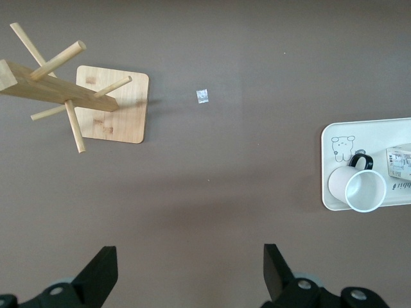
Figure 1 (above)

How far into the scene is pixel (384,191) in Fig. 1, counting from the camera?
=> 0.539 meters
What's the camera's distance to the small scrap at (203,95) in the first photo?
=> 0.580 meters
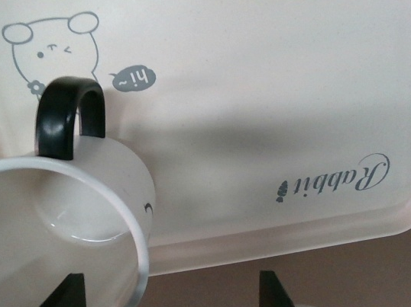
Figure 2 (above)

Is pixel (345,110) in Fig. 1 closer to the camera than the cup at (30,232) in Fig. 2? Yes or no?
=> no
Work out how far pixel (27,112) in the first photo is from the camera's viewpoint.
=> 0.567 meters
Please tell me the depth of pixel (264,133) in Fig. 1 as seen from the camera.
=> 0.598 meters
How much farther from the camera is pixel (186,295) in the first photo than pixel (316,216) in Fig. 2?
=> 0.411 meters
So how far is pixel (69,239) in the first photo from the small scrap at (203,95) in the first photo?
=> 0.479 meters
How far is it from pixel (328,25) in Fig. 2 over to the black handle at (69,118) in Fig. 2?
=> 0.168 meters
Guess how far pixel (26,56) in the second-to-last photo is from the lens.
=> 0.552 meters
